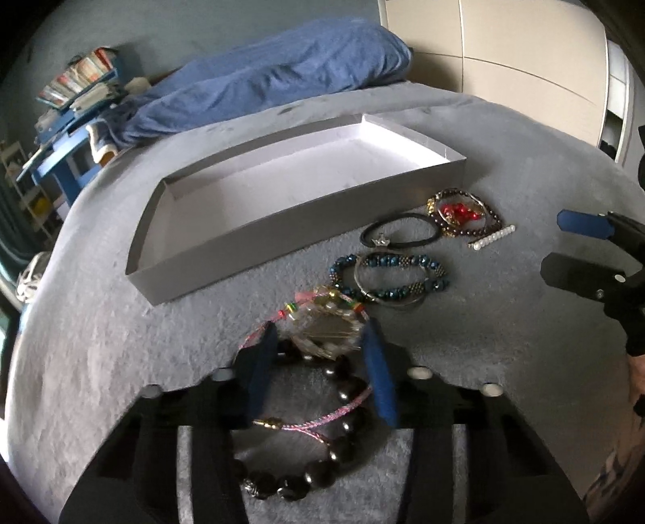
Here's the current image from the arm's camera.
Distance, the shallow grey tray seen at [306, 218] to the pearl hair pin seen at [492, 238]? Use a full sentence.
The estimated distance from the pearl hair pin seen at [492, 238] to the shallow grey tray seen at [306, 218] is 14.0 centimetres.
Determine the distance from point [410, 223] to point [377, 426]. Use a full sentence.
The estimated distance from point [377, 426] to point [410, 223] is 14.6 centimetres.
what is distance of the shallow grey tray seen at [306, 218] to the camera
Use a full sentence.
From the lens, the shallow grey tray seen at [306, 218] is about 15.9 centimetres away.
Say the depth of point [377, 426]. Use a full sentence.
The distance from the camera to point [377, 426] comes out to 9.2 centimetres.
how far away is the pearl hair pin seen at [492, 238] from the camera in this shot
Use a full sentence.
The pearl hair pin seen at [492, 238] has a depth from the camera of 15.8 centimetres.
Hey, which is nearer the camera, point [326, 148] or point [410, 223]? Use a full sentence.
Of the two, point [326, 148] and point [410, 223], the one nearest the camera is point [410, 223].
